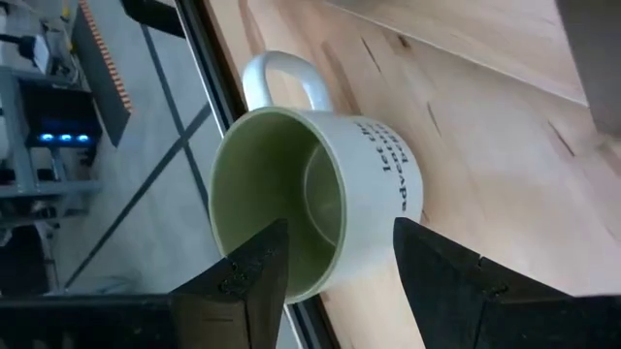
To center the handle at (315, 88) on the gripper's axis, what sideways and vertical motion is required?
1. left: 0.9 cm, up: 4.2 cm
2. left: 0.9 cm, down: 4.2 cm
1.
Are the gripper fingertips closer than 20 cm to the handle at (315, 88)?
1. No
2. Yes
2.
